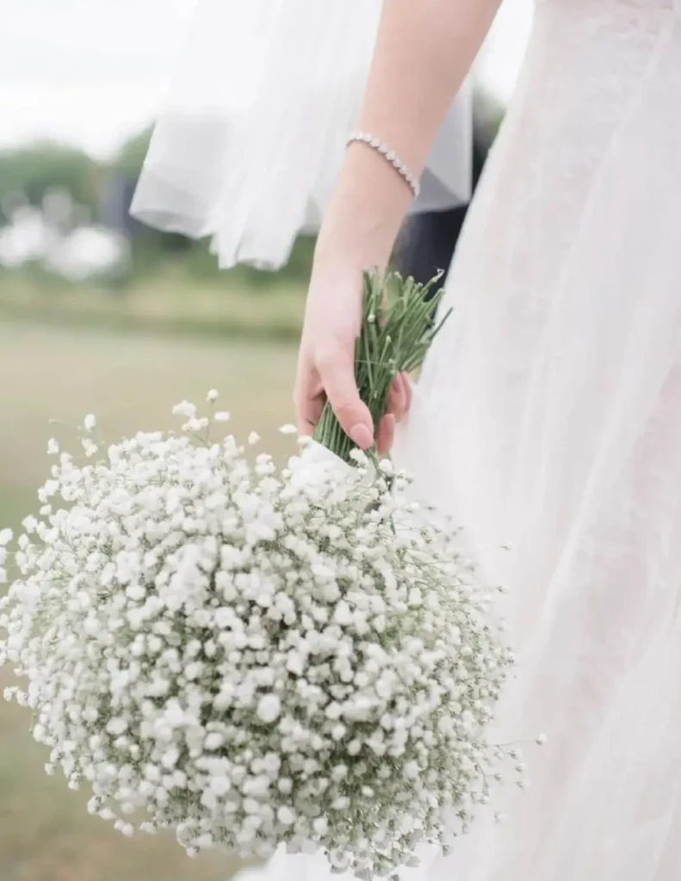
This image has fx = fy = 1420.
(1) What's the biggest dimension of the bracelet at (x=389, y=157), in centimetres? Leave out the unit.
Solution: 5.6
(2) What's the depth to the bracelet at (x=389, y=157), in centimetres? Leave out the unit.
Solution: 91.9
